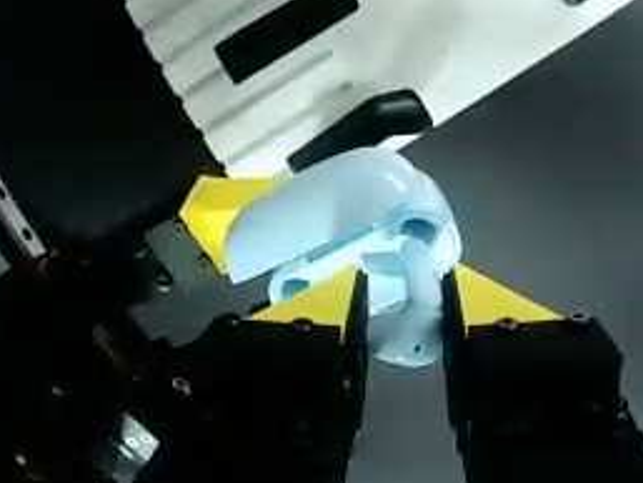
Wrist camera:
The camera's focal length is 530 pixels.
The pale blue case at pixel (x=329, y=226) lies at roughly 10.7 centimeters from the camera.
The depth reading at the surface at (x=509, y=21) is 23.0 centimeters.
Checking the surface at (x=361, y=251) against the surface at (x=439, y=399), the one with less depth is the surface at (x=361, y=251).
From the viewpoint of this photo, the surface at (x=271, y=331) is 9.4 centimeters away.
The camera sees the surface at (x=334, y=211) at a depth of 10.6 centimeters.
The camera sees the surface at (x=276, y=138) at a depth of 26.2 centimeters.
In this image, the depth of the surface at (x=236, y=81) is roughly 23.0 centimeters.
